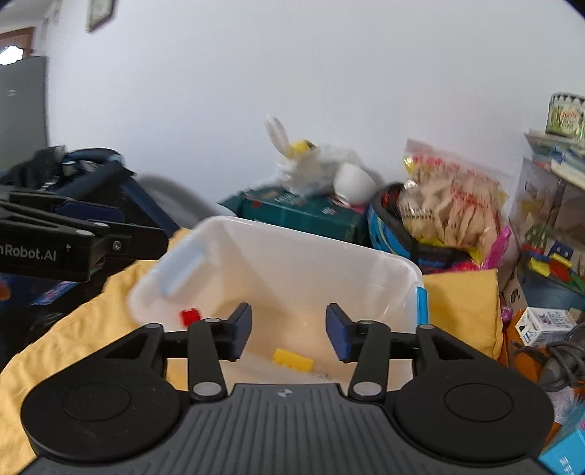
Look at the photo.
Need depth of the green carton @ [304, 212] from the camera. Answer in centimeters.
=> It's about 54.7 cm away.
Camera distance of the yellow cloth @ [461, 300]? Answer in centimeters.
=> Close to 34.2 cm.
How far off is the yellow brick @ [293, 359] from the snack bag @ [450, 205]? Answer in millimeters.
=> They're about 367 mm apart.
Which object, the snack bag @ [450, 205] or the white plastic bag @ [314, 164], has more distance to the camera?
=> The more distant is the white plastic bag.
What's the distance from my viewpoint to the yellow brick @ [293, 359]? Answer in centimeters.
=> It's 30.4 cm away.
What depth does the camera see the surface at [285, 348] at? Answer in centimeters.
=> 35.2 cm from the camera.
